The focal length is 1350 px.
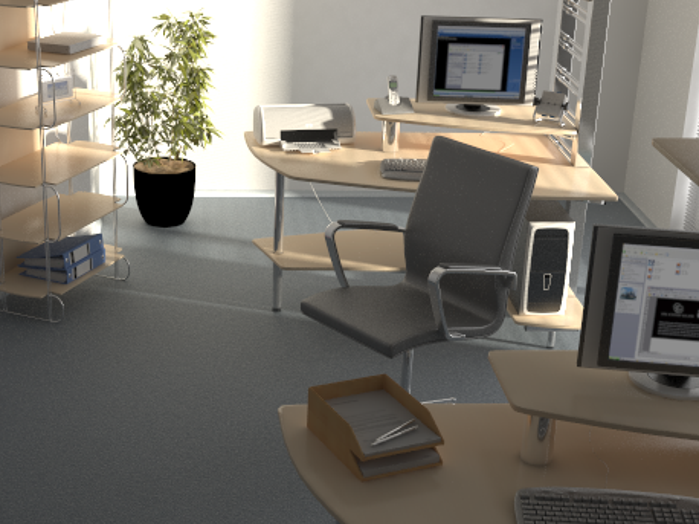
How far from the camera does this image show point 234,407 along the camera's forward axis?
5.20m

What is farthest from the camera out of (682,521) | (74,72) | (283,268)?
(74,72)

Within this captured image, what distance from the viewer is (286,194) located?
303 inches

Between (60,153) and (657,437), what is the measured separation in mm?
3455

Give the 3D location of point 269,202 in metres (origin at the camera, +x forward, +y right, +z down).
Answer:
(7.60, -0.45, -0.33)

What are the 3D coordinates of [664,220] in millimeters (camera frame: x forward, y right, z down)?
(7254, 1663, -215)

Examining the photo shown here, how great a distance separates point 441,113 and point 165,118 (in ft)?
6.83

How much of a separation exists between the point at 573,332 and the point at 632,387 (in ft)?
8.57

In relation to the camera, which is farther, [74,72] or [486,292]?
[74,72]

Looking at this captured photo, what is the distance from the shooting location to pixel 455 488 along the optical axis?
10.6 feet

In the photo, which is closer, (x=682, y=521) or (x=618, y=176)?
(x=682, y=521)

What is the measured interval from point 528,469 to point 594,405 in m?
0.22

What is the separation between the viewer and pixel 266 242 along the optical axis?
6.15 meters

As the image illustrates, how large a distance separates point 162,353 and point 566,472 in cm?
265

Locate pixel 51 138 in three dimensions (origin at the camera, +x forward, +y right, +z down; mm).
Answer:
(6355, -1407, -582)

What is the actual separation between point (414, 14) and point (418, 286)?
2766 mm

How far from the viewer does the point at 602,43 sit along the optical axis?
5680 mm

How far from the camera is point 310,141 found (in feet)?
19.8

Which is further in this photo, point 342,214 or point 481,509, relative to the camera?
point 342,214

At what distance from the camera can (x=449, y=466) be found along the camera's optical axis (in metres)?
3.33

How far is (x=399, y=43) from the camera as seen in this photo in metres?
7.50

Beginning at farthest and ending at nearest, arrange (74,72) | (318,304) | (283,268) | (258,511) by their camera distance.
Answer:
(74,72), (283,268), (318,304), (258,511)

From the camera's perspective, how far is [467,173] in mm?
4890
